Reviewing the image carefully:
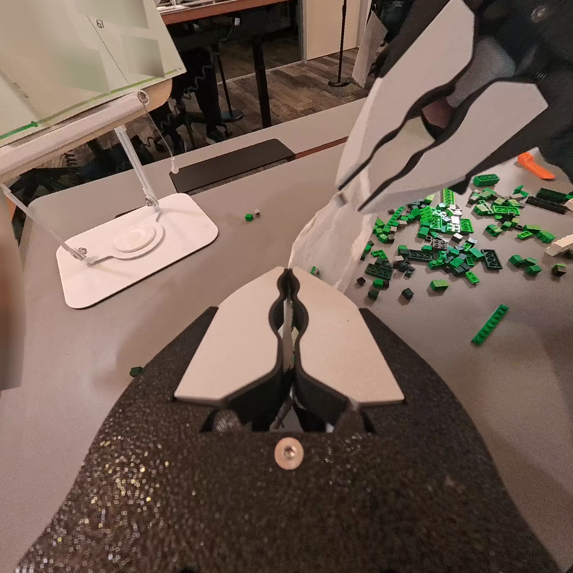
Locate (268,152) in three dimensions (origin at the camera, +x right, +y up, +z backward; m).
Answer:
(-0.039, 0.291, -0.524)

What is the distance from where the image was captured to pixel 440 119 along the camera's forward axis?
173 millimetres

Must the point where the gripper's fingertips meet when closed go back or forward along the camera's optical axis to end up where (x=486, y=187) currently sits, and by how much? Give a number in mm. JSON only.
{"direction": "forward", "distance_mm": 256}

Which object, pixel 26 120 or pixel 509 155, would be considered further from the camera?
pixel 26 120

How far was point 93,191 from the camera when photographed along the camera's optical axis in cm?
48.6

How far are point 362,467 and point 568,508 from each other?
0.264 meters

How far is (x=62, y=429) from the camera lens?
0.768 ft

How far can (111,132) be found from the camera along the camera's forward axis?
2304 millimetres

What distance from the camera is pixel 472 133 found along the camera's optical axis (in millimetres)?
122

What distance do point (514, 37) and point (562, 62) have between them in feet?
0.078

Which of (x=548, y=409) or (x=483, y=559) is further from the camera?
(x=548, y=409)

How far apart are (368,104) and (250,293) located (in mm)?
120

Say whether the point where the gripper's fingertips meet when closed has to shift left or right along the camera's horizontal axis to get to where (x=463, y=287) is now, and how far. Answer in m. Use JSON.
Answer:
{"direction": "right", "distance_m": 0.215}

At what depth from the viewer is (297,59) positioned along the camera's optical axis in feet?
11.245

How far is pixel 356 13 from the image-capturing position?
3326 mm

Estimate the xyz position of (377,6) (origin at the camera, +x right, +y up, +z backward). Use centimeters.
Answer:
(78.9, 244.1, -209.5)

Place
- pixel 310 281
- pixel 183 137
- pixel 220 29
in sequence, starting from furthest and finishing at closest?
pixel 183 137 > pixel 220 29 > pixel 310 281

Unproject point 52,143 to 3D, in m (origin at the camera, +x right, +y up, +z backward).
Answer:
(-0.226, 0.139, -0.232)

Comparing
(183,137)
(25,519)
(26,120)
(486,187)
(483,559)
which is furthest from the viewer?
(183,137)

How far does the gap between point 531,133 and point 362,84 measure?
3033mm

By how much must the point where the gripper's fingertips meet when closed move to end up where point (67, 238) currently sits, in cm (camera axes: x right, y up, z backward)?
(-37.0, 7.1, -26.1)

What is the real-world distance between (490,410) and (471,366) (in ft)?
0.130

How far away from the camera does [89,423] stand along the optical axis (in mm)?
235

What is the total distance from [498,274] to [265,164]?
436mm

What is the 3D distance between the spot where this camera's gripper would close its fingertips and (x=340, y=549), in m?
0.118

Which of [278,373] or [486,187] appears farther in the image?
[486,187]

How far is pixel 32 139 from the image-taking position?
227 millimetres
